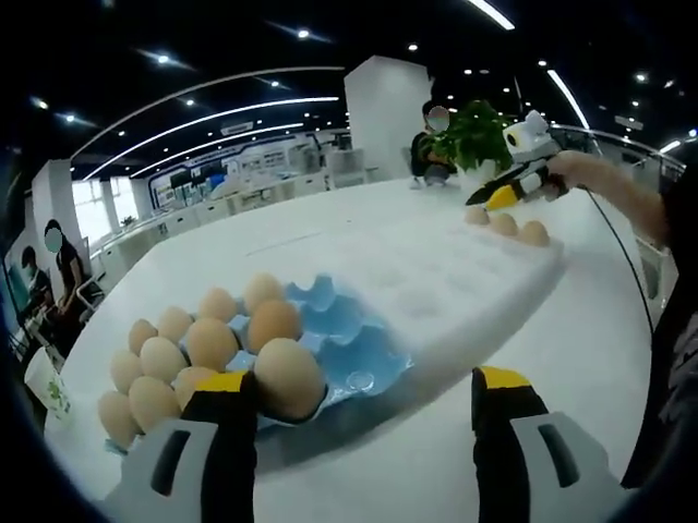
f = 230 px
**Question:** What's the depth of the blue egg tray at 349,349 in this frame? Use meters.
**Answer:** 0.15 metres

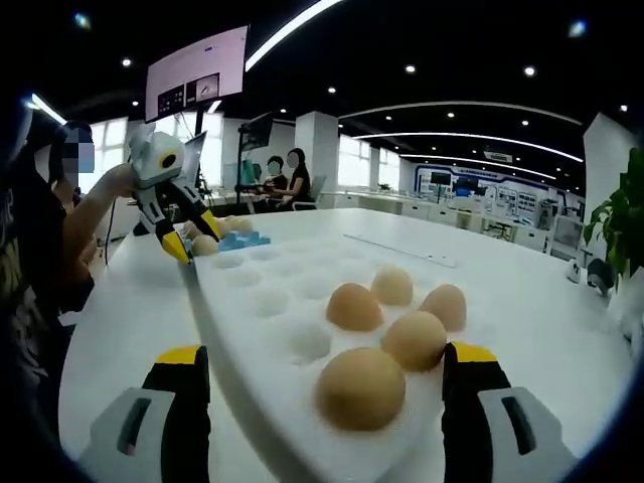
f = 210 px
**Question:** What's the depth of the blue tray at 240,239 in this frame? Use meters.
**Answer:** 0.34 metres

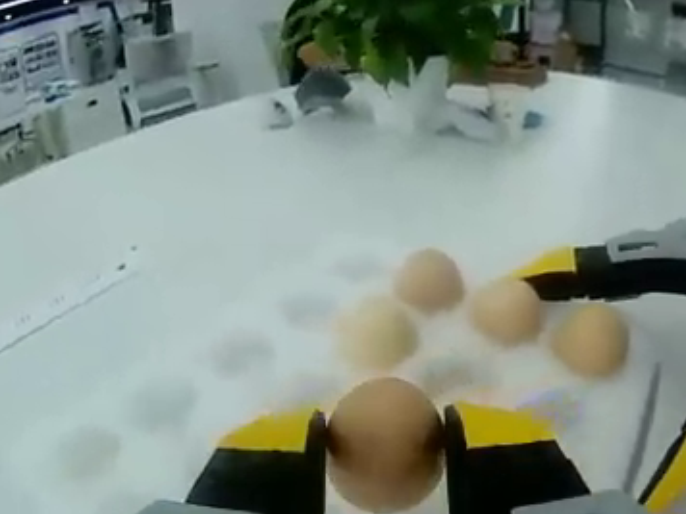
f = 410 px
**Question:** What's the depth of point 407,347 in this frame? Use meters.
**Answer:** 0.21 metres

